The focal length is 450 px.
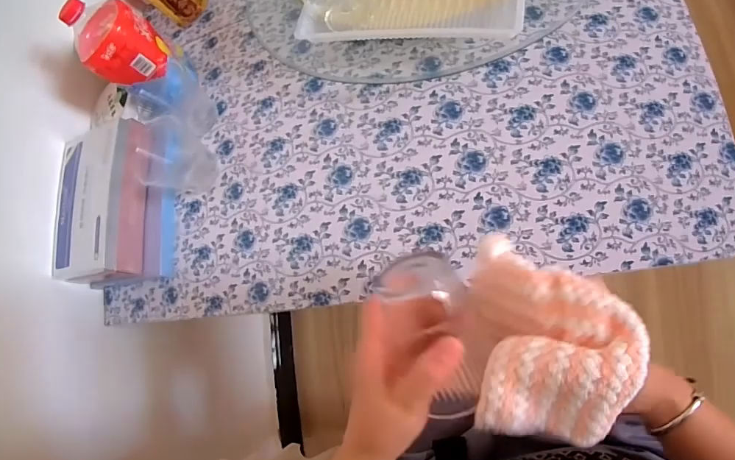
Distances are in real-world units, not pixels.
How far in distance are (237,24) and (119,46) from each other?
19.5 cm

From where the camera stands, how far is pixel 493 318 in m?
0.298

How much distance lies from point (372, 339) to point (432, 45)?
0.340 metres

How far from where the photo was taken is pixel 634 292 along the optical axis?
890 millimetres

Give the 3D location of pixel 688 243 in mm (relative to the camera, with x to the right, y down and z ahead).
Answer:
(298, 7, 346)

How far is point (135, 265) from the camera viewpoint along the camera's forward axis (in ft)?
1.675

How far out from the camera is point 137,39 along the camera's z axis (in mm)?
453

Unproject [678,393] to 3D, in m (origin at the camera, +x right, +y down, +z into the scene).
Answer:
(0.202, 0.107, 0.232)

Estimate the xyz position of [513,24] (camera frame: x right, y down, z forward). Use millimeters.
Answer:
(135, -207, 398)

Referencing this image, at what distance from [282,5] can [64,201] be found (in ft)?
1.266

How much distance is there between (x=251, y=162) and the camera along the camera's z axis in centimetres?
51.5

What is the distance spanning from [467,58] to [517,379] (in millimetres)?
345

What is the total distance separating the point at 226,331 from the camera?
0.840 metres

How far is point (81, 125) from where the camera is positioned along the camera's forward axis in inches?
22.16

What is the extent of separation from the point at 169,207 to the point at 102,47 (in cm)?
22.3

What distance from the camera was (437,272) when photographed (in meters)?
0.270

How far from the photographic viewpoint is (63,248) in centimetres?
48.8

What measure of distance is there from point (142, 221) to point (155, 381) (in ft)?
1.002
